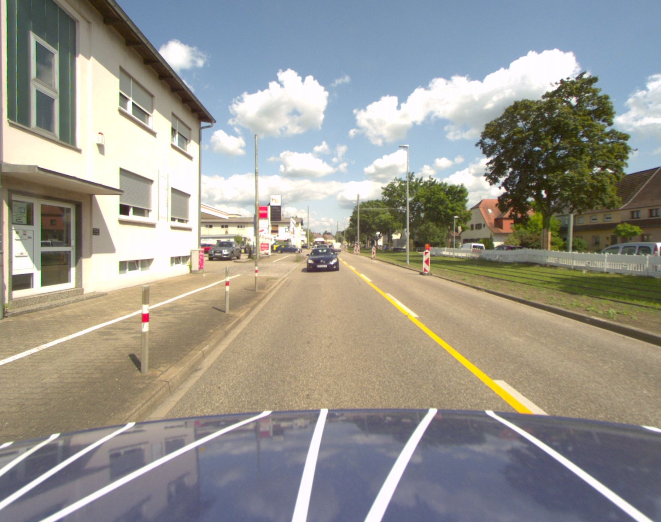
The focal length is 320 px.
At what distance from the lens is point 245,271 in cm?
1791

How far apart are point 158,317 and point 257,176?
22.9 meters

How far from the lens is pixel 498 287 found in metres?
12.0

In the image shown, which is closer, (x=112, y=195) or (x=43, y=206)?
(x=43, y=206)

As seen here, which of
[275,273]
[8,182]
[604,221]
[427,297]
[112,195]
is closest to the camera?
[8,182]

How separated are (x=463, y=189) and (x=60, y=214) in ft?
128

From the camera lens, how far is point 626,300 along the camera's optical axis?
9.52 meters

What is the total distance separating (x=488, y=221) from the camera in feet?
187

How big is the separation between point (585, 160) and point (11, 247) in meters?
26.5

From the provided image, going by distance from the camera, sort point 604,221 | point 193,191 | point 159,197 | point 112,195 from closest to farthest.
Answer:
1. point 112,195
2. point 159,197
3. point 193,191
4. point 604,221

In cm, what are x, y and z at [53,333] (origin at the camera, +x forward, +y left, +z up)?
(536, 466, -122)

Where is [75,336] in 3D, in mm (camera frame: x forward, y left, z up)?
(5270, 4215, -1233)

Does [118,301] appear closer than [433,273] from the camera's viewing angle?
Yes

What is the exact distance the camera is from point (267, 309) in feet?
27.7

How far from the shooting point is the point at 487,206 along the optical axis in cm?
5960

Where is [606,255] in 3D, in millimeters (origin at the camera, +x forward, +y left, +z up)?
(17090, -14387, 328)

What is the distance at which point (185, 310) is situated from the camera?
7.65 meters

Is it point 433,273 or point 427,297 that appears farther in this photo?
point 433,273

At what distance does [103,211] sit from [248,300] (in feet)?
15.0

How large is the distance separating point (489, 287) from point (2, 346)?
42.3 ft

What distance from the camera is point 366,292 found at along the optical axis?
34.6ft

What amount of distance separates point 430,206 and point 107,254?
36.0 metres

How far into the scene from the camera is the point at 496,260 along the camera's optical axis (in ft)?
88.9
